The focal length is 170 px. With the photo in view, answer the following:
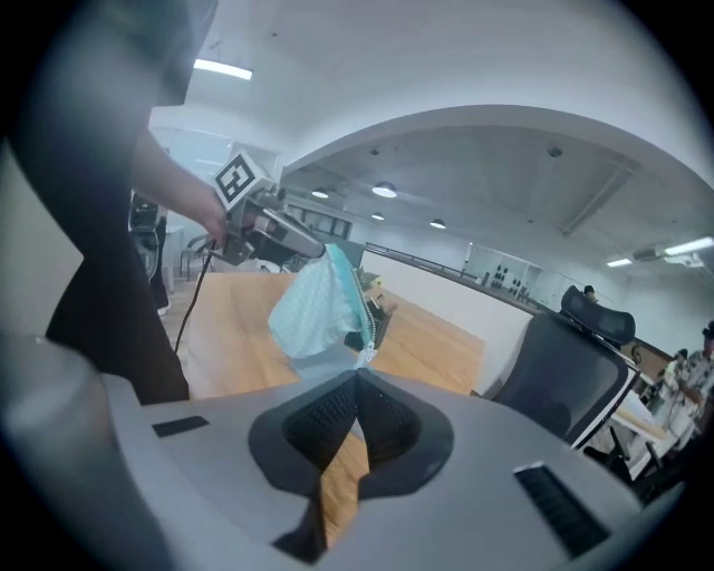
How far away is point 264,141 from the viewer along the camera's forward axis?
2353 mm

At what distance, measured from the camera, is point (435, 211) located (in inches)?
177.66

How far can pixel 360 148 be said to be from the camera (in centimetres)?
315.8

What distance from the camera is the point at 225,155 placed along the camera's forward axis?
236.3 cm

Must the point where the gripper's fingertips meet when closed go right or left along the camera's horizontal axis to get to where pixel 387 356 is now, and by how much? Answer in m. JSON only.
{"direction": "right", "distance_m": 0.089}

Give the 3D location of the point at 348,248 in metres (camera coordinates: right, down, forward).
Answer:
(-0.086, -0.311, 1.396)

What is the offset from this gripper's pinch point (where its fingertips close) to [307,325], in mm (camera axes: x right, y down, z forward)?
(-75, 11, 153)

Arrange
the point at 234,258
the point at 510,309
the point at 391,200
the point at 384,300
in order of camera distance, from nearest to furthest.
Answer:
1. the point at 234,258
2. the point at 384,300
3. the point at 510,309
4. the point at 391,200

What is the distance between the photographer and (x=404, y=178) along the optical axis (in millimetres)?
3927

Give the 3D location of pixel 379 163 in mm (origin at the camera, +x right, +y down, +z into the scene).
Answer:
(508, -2960, 3575)

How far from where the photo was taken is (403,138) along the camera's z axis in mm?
2529

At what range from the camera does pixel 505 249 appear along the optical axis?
3.884 meters

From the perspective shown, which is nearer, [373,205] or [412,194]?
[412,194]

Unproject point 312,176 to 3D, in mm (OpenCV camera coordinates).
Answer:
(-1360, -3210, 4415)

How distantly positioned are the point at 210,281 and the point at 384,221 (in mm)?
5343

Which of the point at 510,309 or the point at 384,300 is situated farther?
the point at 510,309

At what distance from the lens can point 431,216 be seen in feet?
15.294

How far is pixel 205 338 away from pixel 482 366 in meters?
1.103

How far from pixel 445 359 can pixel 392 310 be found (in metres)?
0.311

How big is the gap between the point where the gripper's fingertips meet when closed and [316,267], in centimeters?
17.0

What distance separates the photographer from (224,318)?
1.374 ft

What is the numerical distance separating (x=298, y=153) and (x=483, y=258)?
5802 mm

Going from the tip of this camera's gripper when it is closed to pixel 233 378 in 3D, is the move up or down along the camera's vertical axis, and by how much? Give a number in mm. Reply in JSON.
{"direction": "down", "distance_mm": 133}

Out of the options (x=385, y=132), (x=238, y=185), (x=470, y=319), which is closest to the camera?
(x=238, y=185)

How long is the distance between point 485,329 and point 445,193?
447.7cm

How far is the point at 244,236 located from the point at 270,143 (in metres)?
3.739

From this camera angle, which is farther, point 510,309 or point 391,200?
point 391,200
